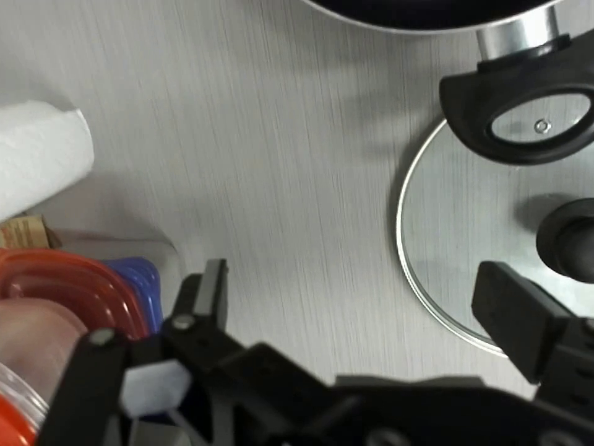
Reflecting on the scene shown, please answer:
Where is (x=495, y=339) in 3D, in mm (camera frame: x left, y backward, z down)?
(-65, -153, 38)

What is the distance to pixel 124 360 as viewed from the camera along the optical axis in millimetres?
98

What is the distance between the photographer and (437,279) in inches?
15.86

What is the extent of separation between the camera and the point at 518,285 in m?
0.142

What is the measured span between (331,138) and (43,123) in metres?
0.244

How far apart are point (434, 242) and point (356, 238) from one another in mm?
64

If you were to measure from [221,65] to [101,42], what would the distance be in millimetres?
113

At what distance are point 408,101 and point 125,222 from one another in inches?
11.44

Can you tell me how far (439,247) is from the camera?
391 millimetres

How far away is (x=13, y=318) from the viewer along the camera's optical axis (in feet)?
0.959

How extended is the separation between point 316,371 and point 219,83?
0.298 m

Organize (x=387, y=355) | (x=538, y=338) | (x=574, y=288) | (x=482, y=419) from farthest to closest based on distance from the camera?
(x=387, y=355) → (x=574, y=288) → (x=538, y=338) → (x=482, y=419)

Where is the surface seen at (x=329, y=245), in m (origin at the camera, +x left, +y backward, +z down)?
(-0.029, -0.414, 0.020)

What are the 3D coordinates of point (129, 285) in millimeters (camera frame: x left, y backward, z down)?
(132, -347, 49)

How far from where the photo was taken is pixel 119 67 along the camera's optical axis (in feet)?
1.282

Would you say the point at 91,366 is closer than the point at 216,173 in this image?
Yes

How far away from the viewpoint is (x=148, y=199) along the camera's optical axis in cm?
43.5

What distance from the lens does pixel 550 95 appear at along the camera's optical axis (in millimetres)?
223

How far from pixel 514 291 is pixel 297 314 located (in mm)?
321

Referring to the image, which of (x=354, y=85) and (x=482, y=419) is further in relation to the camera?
(x=354, y=85)

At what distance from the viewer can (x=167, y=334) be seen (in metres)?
0.108

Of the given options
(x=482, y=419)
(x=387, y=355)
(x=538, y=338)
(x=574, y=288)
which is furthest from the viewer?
(x=387, y=355)

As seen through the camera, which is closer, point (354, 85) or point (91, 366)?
point (91, 366)
